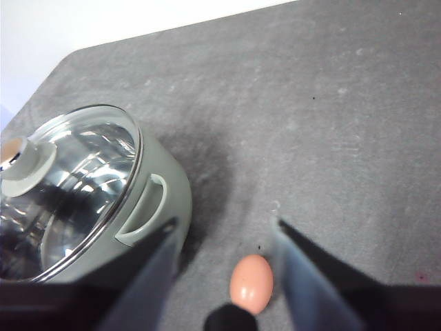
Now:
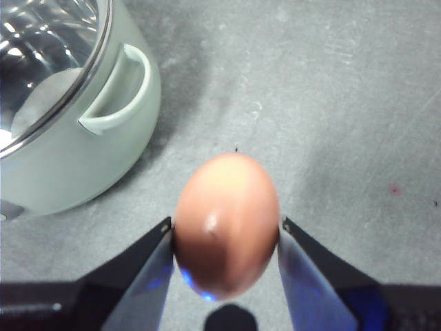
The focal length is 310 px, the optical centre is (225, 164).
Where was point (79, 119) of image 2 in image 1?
[115, 235]
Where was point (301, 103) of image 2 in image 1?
[315, 197]
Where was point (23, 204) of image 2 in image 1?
hidden
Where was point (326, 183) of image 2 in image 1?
hidden
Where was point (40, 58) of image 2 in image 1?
[105, 190]
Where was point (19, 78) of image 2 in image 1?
[90, 207]
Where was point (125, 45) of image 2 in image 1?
[151, 174]
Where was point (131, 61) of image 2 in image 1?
[156, 185]
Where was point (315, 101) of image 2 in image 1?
[329, 194]
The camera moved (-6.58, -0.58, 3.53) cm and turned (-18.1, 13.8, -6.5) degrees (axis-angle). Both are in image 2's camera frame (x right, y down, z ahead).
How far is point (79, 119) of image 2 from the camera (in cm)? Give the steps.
Same point in image 1: (115, 235)
Lens distortion: small
Without the rotation = (115, 235) rotated by (18.1, -13.8, 6.5) degrees = (21, 119)
Parallax in x = 21 - 79 = -58 px
Pixels from centre = 21 - 225 = -204 px
Depth = (focal length · move right - pixels from centre · move ahead) / parallax = (310 · (-6.58) - (-204) · 3.53) / (-58) = (-2039.8 - (-720.12)) / (-58) = -1319.68 / (-58) = 22.8 cm
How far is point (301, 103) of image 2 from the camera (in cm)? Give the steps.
Same point in image 1: (315, 197)
Lens distortion: small
Without the rotation = (315, 197) rotated by (18.1, -13.8, 6.5) degrees = (240, 104)
Parallax in x = 240 - 301 = -61 px
Pixels from centre = 240 - 225 = 15 px
Depth = (focal length · move right - pixels from centre · move ahead) / parallax = (310 · (-6.58) - 15 · 3.53) / (-61) = (-2039.8 - 52.95) / (-61) = -2092.75 / (-61) = 34.3 cm
